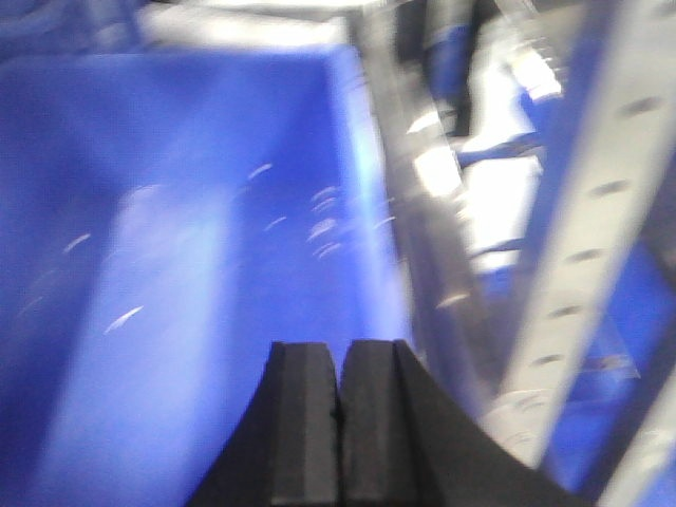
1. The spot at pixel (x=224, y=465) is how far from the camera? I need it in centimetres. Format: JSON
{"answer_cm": 7.5}
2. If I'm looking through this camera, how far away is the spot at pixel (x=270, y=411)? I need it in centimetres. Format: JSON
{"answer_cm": 8.7}
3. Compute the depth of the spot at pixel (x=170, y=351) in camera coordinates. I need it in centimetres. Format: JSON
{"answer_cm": 47.2}
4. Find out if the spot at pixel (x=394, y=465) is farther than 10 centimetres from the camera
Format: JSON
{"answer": false}
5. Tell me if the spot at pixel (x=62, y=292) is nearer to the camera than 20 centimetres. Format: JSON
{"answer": false}
